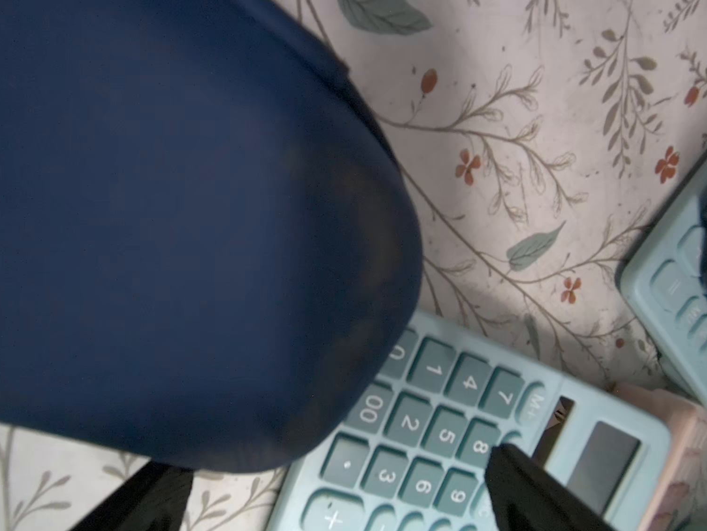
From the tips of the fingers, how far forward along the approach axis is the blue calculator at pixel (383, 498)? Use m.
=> 0.013 m.
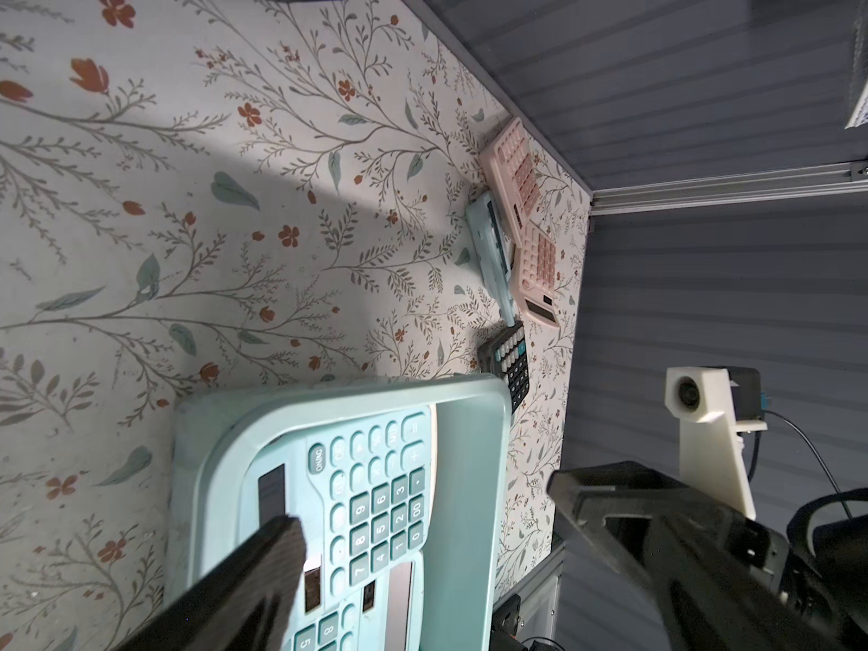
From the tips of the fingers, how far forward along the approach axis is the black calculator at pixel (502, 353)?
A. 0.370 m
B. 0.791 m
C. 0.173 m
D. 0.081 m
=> A
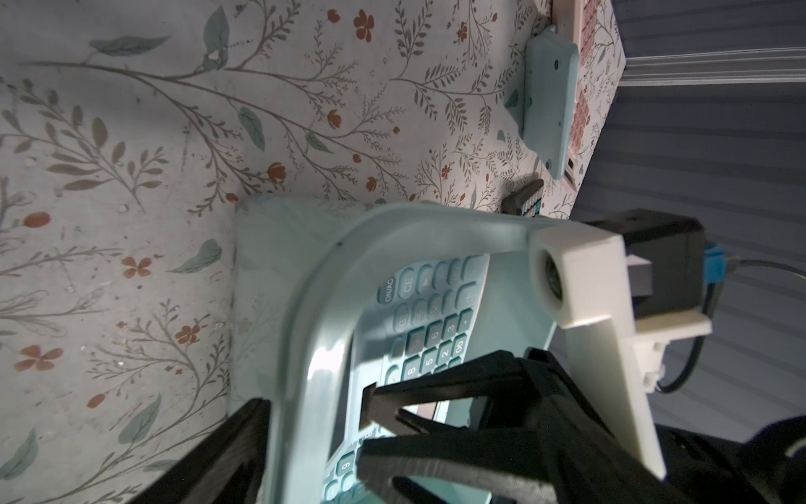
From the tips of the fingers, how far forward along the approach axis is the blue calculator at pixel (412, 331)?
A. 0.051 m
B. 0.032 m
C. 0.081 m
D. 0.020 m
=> C
